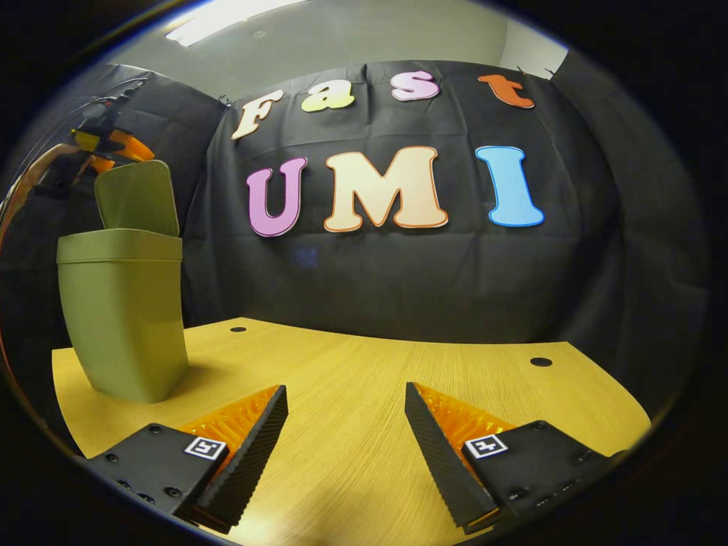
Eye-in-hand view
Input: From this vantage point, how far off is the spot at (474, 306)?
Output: 56.2 cm
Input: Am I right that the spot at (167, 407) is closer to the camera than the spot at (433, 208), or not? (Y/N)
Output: Y
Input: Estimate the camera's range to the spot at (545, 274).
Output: 48.4 cm
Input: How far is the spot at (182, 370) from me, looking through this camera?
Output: 31.1 cm
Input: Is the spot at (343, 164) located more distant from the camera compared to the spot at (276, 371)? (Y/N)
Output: Y
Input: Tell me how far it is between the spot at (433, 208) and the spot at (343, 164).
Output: 32.0 cm
